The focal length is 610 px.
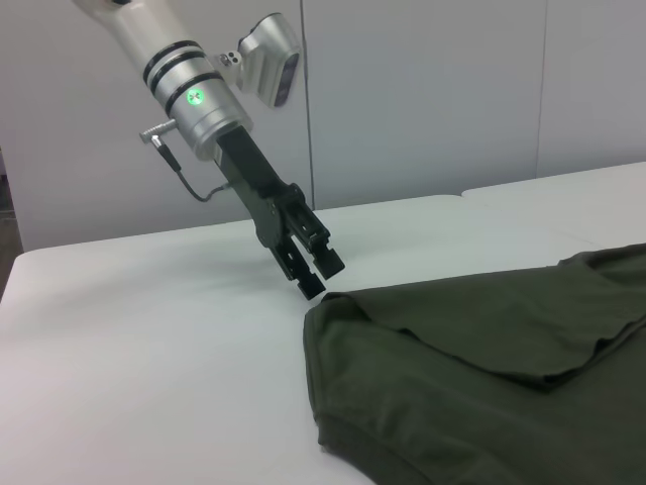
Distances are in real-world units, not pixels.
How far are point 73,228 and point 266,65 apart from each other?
404mm

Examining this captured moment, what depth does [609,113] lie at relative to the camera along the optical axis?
102.6 centimetres

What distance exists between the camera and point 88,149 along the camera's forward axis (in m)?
0.800

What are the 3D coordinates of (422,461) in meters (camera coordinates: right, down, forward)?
(0.049, 0.115, 0.326)

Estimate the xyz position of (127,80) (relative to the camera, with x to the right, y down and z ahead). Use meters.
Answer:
(-0.259, -0.210, 0.792)

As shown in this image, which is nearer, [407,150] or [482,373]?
[482,373]

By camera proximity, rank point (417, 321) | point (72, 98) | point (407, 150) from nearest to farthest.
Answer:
point (417, 321), point (72, 98), point (407, 150)

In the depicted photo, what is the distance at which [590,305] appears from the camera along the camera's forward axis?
50.2 centimetres

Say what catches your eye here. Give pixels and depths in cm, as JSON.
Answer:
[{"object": "pale wall", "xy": [454, 91], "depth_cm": 93.6}]

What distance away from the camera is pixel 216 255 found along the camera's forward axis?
70.0 cm

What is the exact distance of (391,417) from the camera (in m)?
0.360

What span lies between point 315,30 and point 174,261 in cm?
38.6

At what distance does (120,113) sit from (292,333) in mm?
455

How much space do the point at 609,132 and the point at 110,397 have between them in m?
0.922

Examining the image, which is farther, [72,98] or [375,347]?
[72,98]

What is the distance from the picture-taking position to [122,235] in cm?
84.3

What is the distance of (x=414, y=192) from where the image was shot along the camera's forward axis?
3.171ft

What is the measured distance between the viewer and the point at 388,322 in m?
0.488
